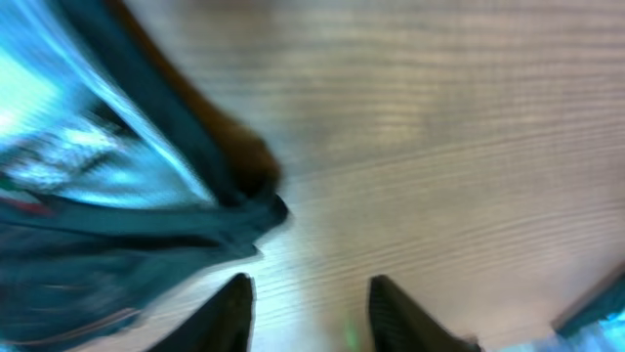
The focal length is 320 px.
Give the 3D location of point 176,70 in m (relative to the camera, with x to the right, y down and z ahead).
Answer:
(-0.060, -0.047, 0.142)

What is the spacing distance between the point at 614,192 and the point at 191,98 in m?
0.349

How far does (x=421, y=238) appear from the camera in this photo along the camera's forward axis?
0.251m

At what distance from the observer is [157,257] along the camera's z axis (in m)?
0.201

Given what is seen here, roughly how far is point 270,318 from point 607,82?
0.296m

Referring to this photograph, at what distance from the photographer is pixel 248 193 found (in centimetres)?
18.9

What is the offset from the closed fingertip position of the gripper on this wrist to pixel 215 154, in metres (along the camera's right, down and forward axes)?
(-0.050, -0.046, 0.074)

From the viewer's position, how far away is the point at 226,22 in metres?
0.135

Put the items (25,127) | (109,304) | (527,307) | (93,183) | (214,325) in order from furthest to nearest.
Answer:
(527,307)
(109,304)
(93,183)
(25,127)
(214,325)

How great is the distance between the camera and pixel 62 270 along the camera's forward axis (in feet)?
0.626

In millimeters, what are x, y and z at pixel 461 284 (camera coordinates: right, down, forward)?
(148, 107, 307)

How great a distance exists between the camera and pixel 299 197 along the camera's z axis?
0.199 metres

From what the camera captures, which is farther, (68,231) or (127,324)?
(127,324)

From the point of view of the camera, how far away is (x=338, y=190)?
0.667 ft

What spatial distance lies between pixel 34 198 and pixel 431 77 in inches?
8.56

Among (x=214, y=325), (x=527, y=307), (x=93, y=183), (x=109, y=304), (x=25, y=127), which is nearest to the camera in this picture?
(x=214, y=325)

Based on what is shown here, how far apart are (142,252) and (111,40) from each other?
12.6cm

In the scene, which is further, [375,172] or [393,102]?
[375,172]

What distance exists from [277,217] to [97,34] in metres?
0.132

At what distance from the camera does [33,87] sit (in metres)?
0.133

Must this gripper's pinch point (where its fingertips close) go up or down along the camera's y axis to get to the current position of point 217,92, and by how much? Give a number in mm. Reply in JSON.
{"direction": "up", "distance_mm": 74}

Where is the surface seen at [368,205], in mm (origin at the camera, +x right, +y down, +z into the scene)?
(40, 21, 217)

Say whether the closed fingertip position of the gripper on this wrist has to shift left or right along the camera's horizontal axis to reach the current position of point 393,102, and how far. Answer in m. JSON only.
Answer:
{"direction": "right", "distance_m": 0.046}

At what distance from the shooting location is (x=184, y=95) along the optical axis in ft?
0.487

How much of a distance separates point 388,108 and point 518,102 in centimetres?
8.7

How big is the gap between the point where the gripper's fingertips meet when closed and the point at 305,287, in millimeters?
170
